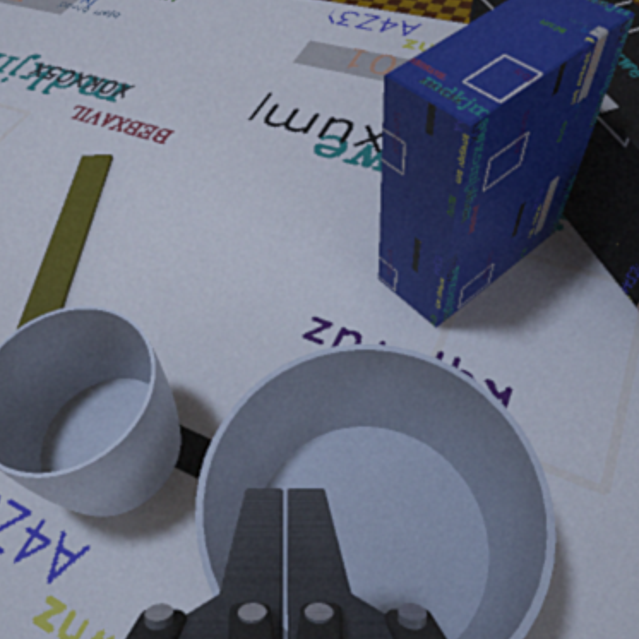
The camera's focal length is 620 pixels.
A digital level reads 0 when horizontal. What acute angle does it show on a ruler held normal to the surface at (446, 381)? ~5 deg
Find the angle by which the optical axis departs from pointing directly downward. ~33 deg
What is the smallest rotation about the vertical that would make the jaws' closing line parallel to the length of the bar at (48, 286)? ~86 deg
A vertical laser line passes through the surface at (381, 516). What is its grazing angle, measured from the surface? ~90 deg
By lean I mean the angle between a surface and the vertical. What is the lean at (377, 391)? ~13 deg
